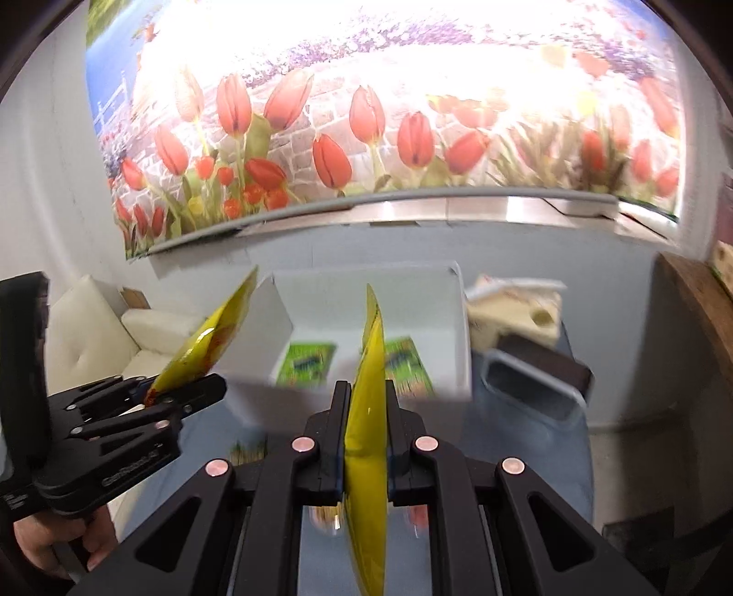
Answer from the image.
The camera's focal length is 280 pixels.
Let me know the depth of the point at (194, 464). Reply in plain English.
I'd estimate 304 mm.

Let me know the depth of the point at (212, 235). Reply in plain English.
I'd estimate 622 mm.

Let me know the depth of the point at (232, 349). Reply in plain English.
I'd estimate 343 mm.

Let me know the depth of the point at (547, 469). Reply in plain English.
I'd estimate 226 mm.

Let me know the depth of the point at (287, 429). Reply in plain English.
I'd estimate 316 mm.

Let me know the depth of the point at (543, 237). Reply in plain English.
I'd estimate 408 mm.

I'm wondering how far the point at (212, 235) is from the point at (543, 237). Reply in plain English.
About 734 mm apart.

